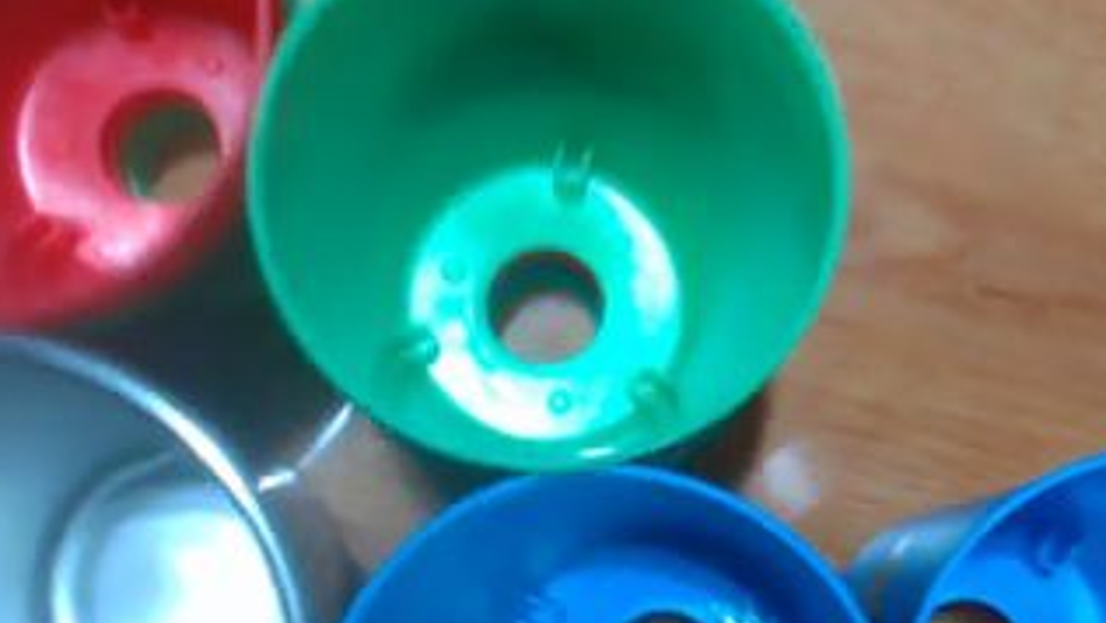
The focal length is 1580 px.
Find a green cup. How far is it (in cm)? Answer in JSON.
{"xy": [551, 117], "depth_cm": 28.4}
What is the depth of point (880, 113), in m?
0.334
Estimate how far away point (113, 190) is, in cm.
29.5
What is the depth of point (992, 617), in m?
0.279
